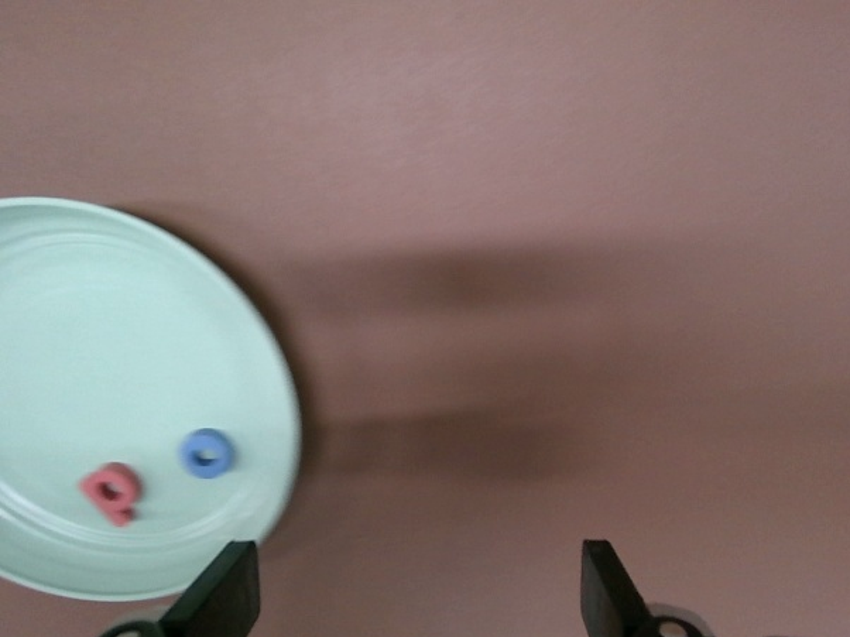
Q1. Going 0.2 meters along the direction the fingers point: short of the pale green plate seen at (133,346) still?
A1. No

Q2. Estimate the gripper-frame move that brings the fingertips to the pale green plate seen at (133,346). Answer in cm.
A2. Move 14.6 centimeters to the left, 5.3 centimeters up and 10.3 centimeters forward.

